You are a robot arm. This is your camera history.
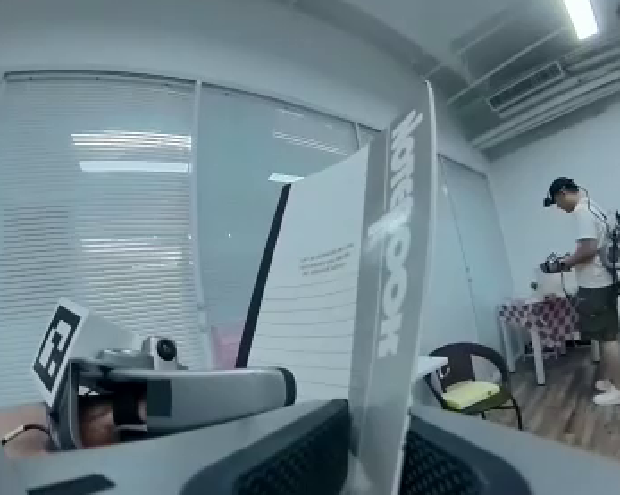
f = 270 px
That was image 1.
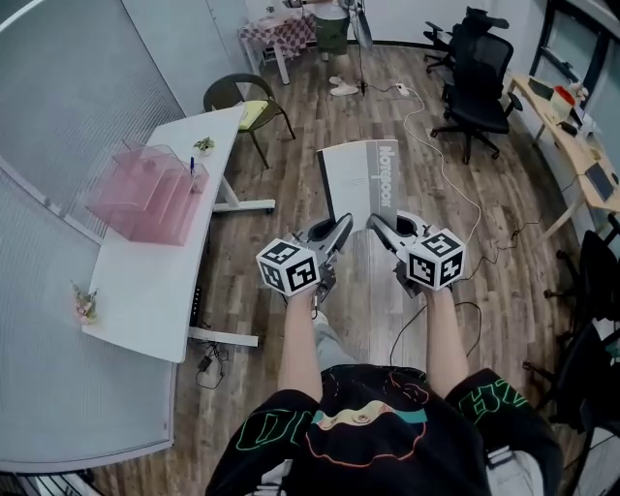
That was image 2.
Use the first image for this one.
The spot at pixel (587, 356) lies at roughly 1.64 metres from the camera.
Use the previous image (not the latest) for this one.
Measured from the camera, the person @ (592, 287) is 1.19 metres away.
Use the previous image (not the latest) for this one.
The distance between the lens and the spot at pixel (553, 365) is 1.80 metres.
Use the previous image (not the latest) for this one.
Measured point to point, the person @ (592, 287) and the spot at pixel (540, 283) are 0.79 metres apart.
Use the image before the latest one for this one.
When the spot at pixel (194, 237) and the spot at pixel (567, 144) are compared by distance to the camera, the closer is the spot at pixel (194, 237).
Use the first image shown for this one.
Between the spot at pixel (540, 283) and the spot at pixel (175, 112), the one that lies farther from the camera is the spot at pixel (540, 283).
